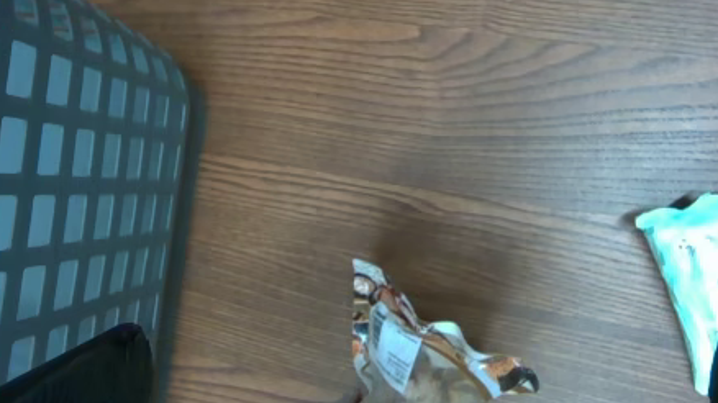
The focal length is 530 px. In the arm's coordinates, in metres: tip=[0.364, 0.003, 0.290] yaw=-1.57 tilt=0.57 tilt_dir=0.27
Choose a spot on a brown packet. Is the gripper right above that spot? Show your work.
Brown packet: pixel (427, 377)
Spot straight below the gripper: (489, 251)
Offset right in the image: about -0.031 m
Offset up in the image: about -0.065 m
Image right, in the arm's axes = (cos(yaw), sin(yaw)) = (cos(-1.57), sin(-1.57)) = (0.001, -1.000)
Image up, in the arm's axes = (-sin(yaw), cos(yaw)) = (1.000, 0.001)
Move = offset right * image right + offset up * image up = -0.031 * (0.001, -1.000) + (-0.065) * (1.000, 0.001) = (-0.065, 0.031) m
Goal = tip + move = (0.364, 0.003) + (-0.065, 0.031) = (0.299, 0.034) m
Length of the move = sqrt((-0.065)^2 + 0.031^2) = 0.072 m
Lined up (within 0.02 m)? 0.072 >= 0.02, so no
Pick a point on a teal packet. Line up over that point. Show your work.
Teal packet: pixel (713, 241)
Spot straight below the gripper: (489, 251)
Offset right in the image: about 0.140 m
Offset up in the image: about 0.012 m
Image right, in the arm's axes = (cos(yaw), sin(yaw)) = (cos(-1.57), sin(-1.57)) = (0.001, -1.000)
Image up, in the arm's axes = (-sin(yaw), cos(yaw)) = (1.000, 0.001)
Move = offset right * image right + offset up * image up = 0.140 * (0.001, -1.000) + 0.012 * (1.000, 0.001) = (0.012, -0.140) m
Goal = tip + move = (0.364, 0.003) + (0.012, -0.140) = (0.376, -0.137) m
Length of the move = sqrt(0.012^2 + (-0.140)^2) = 0.141 m
Already lined up (within 0.02 m)? 0.141 >= 0.02, so no
